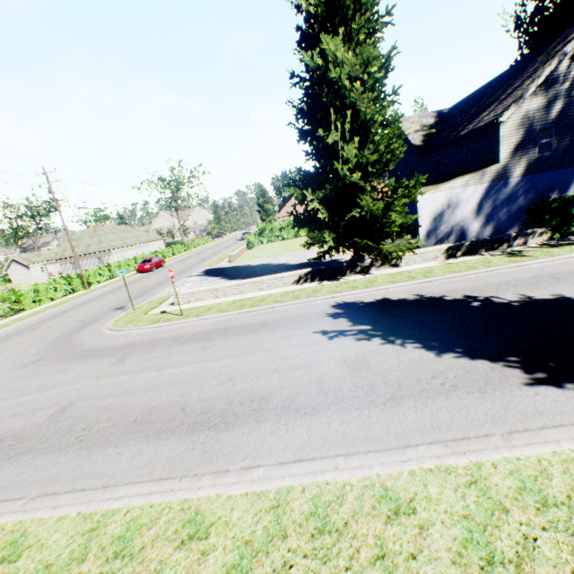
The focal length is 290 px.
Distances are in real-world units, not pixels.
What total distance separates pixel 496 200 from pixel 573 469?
18580 mm

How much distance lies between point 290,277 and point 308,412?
33.7ft

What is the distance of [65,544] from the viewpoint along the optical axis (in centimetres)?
398

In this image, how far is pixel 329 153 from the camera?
14.6 meters

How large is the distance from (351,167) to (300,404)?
446 inches

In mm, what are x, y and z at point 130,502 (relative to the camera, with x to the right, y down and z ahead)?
(-2422, 3338, 4441)

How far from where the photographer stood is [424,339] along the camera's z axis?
7793mm

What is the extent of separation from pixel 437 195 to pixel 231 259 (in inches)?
773

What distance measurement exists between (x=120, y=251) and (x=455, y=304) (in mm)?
56502

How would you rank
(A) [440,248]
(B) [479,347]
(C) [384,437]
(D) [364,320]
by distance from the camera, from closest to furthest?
(C) [384,437] → (B) [479,347] → (D) [364,320] → (A) [440,248]

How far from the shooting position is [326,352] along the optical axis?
8.10 metres

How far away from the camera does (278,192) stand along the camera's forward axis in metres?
68.9

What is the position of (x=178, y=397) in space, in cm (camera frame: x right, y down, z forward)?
(-272, 279, 722)

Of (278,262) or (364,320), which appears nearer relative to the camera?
(364,320)

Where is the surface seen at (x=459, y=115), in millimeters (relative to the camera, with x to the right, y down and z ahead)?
(14541, -14465, 24172)

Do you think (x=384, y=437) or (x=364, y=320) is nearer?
(x=384, y=437)

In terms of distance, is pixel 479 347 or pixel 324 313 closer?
pixel 479 347

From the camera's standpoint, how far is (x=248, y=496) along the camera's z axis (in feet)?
13.7

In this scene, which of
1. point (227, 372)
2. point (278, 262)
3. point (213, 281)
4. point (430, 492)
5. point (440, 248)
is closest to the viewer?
point (430, 492)

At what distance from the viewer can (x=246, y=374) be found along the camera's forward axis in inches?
304

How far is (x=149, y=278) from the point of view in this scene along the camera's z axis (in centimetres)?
3014

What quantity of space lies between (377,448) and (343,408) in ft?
3.73

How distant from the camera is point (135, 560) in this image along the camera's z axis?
143 inches
